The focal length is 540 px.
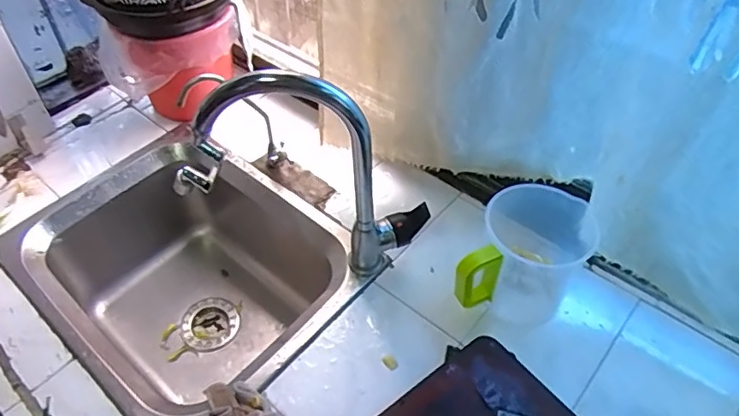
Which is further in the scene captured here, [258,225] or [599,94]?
[258,225]

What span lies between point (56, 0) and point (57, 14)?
31 millimetres

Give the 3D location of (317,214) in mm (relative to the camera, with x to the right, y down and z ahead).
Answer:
(-85, 10, 864)

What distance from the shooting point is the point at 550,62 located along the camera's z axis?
651 mm

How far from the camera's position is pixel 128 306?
3.148 ft

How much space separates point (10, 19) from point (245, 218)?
0.56 metres

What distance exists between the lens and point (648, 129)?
58.7 cm

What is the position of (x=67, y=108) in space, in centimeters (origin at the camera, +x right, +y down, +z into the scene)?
(-58.5, -19.3, 99.9)

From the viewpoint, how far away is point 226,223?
3.412 feet

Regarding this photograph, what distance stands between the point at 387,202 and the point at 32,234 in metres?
0.56

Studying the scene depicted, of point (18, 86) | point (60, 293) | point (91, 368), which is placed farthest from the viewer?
point (18, 86)

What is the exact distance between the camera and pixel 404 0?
26.94 inches

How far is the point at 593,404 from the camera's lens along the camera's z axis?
68.0 cm

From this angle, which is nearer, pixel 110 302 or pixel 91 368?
pixel 91 368

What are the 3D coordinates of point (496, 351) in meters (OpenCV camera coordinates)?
(0.159, 0.181, 0.702)

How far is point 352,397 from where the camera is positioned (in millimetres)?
672

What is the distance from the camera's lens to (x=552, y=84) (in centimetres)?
66.1

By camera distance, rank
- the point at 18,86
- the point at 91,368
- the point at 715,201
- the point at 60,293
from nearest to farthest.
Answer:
the point at 715,201
the point at 91,368
the point at 60,293
the point at 18,86

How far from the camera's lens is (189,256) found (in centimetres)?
102.9

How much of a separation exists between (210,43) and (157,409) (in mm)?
568

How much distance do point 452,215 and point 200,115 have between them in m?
0.45

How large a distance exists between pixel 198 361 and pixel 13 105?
547 millimetres

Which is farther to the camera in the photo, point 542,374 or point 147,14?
point 147,14
